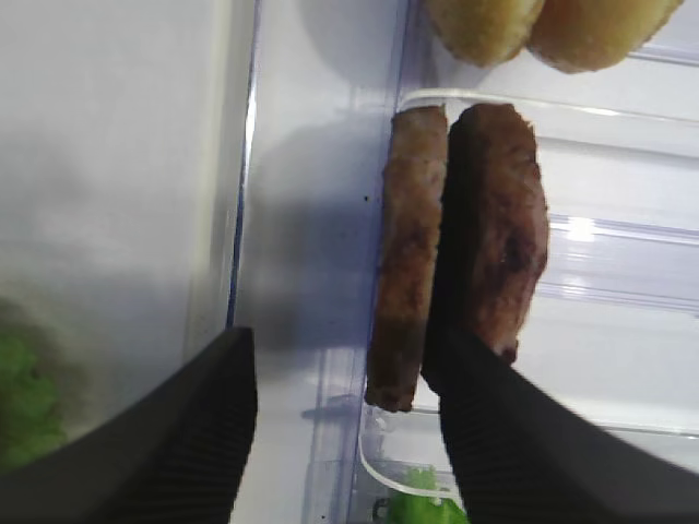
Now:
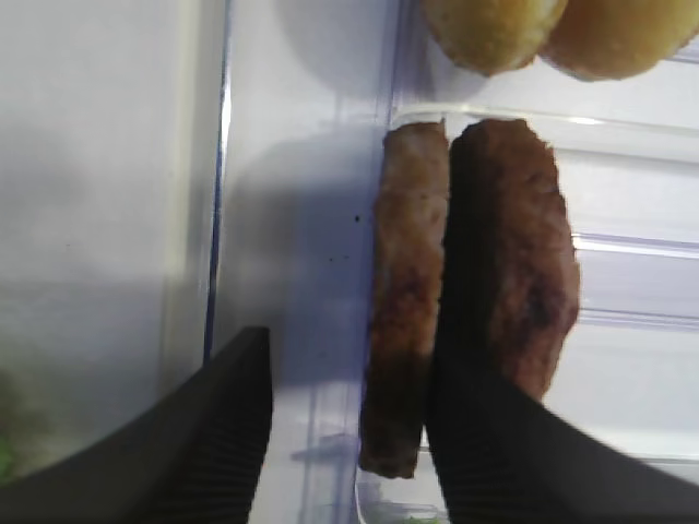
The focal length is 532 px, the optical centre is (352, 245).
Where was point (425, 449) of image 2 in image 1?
[424, 412]
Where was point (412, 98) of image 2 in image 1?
[418, 86]
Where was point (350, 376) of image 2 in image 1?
[356, 341]
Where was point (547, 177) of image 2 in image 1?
[526, 148]
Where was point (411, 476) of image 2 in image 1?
[409, 408]
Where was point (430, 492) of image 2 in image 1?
[429, 453]
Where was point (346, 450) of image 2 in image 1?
[351, 410]
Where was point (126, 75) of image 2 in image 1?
[164, 65]
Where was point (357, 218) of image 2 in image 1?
[366, 198]
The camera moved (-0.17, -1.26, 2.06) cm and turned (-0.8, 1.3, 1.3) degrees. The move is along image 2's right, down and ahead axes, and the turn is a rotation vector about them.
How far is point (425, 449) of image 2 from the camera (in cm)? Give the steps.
Match in image 1: (424, 412)
Lens distortion: small
With the camera's turn undone = (424, 412) rotated by (0.8, -1.3, -1.3) degrees = (415, 402)
Disparity in y = 402 - 449 = -47 px
Pixels from centre = 402 - 245 = 157 px
Depth = (focal length × move down - pixels from centre × move ahead) / disparity = (532 × (-1.26) - 157 × 2.06) / (-47) = (-670.32 - 323.42) / (-47) = -993.74 / (-47) = 21.1 cm
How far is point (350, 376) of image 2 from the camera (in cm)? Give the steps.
Match in image 1: (356, 341)
Lens distortion: small
With the camera's turn undone = (356, 341) rotated by (0.8, -1.3, -1.3) degrees = (346, 333)
Disparity in y = 333 - 376 = -43 px
Pixels from centre = 333 - 245 = 88 px
Depth = (focal length × move down - pixels from centre × move ahead) / disparity = (532 × (-1.26) - 88 × 2.06) / (-43) = (-670.32 - 181.28) / (-43) = -851.6 / (-43) = 19.8 cm
